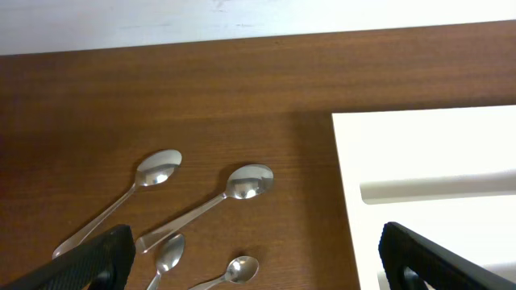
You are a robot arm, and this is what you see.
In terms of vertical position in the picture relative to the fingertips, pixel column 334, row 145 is further up.
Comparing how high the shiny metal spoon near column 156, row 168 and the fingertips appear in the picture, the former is higher.
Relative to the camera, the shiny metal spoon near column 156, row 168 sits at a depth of 34.0cm.
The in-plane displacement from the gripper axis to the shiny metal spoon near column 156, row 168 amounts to 13.3cm left and 10.5cm down.
